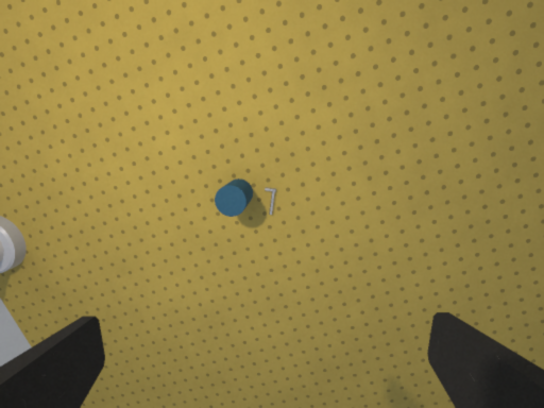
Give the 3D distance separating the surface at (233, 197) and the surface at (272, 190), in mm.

63 millimetres

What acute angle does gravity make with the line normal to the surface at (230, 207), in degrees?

0 degrees

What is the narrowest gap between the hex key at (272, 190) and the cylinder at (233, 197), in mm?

16 millimetres

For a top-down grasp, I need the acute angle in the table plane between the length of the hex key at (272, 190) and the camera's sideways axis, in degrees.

83 degrees

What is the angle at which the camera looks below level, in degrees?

75 degrees

